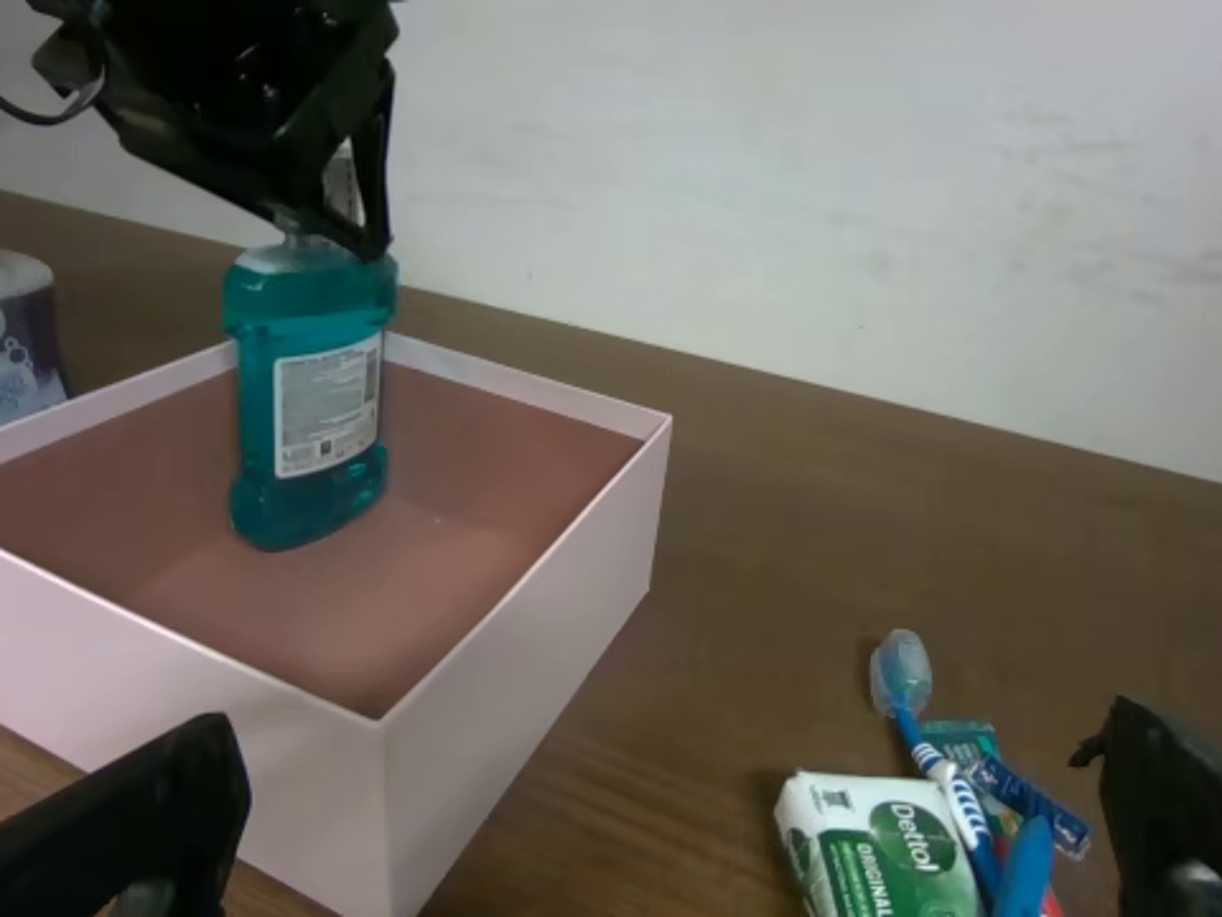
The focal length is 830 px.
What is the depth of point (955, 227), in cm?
54.2
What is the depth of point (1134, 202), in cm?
50.1
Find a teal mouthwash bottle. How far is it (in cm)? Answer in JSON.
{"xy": [306, 296], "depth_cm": 33.4}
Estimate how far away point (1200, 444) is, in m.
0.551
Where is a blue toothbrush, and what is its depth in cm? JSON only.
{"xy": [899, 666], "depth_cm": 33.2}
